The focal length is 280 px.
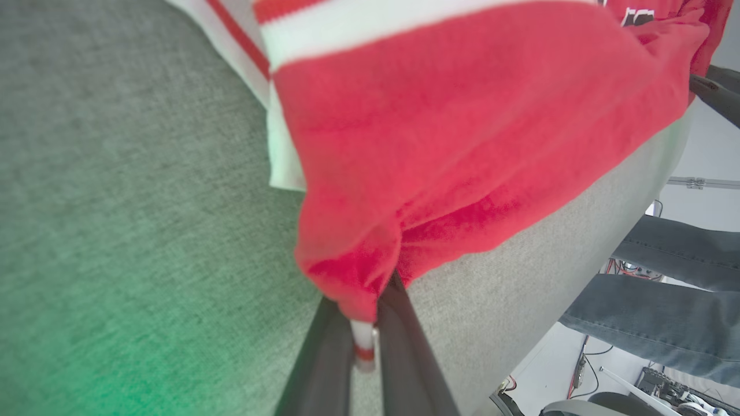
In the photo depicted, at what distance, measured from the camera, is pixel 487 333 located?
7.03 inches

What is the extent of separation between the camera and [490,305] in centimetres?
16.8

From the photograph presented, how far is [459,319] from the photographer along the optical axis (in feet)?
0.505
